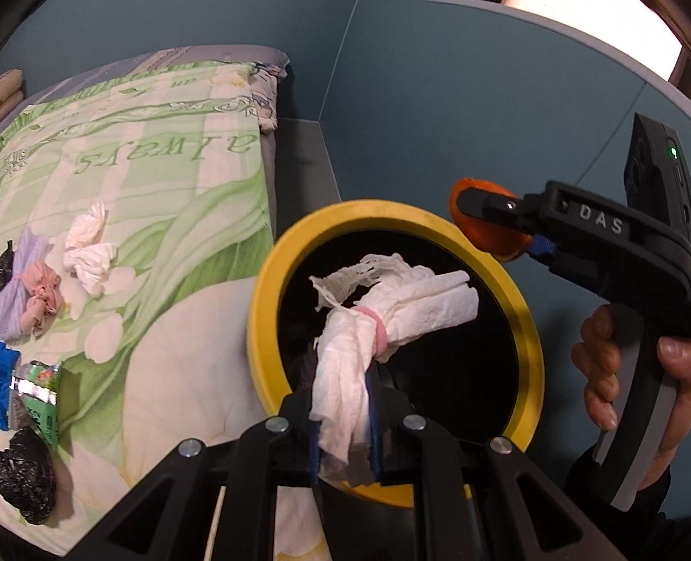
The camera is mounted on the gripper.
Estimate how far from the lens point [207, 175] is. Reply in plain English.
The estimated depth of point [207, 175] from the camera is 0.343m.

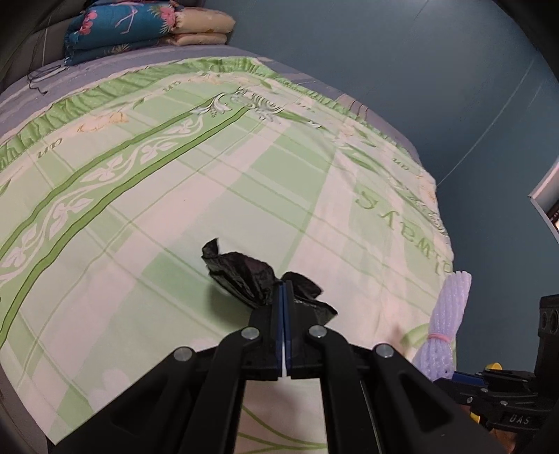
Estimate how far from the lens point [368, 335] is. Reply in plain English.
The estimated depth of point [368, 335] from the camera is 0.234m.

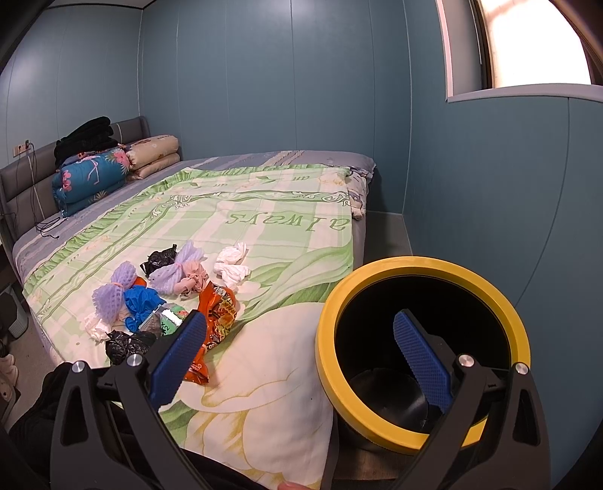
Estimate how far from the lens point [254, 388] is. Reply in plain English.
The estimated depth of point [254, 388] from the camera is 0.229m.

